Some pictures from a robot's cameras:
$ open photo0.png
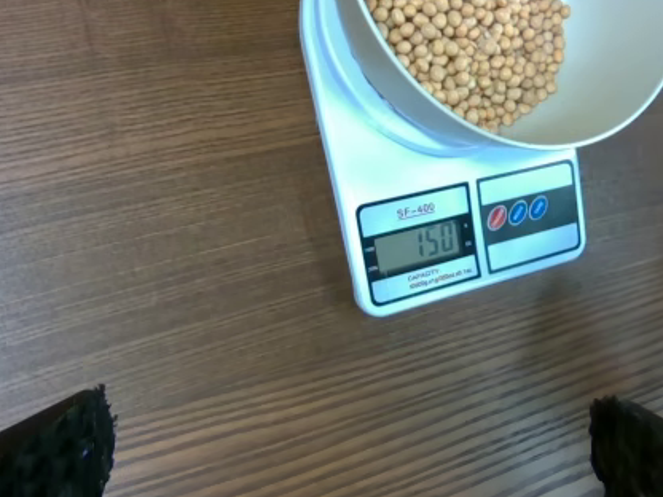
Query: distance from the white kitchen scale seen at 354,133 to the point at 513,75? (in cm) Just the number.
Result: 8.4
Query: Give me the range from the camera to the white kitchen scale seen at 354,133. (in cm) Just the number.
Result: 26.4
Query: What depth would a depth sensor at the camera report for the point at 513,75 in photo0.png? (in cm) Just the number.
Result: 25.0
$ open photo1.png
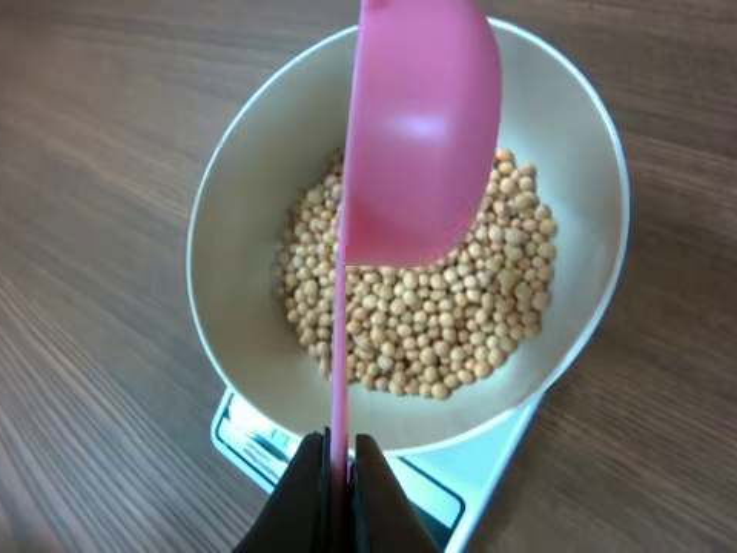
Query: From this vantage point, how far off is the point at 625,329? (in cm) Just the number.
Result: 23.4
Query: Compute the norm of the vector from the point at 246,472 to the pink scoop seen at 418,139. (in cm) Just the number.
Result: 23.7
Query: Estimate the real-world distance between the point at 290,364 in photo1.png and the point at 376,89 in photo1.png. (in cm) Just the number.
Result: 14.9
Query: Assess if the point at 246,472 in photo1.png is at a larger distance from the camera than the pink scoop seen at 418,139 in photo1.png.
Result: yep
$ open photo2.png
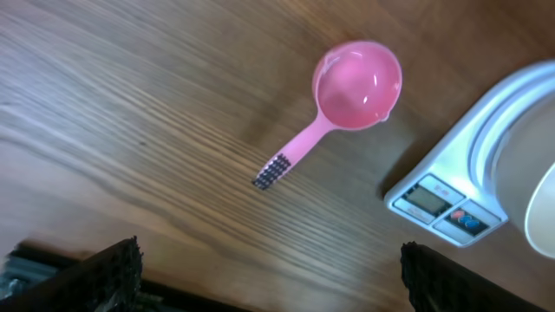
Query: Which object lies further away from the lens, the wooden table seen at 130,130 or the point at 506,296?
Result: wooden table seen at 130,130
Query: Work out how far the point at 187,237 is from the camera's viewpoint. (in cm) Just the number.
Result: 33.0
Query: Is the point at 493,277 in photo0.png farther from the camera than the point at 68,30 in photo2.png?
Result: yep
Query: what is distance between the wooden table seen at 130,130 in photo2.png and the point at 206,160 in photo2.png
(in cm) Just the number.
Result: 7.5
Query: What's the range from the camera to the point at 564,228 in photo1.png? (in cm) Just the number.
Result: 20.8
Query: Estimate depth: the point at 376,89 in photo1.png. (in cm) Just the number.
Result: 9.5
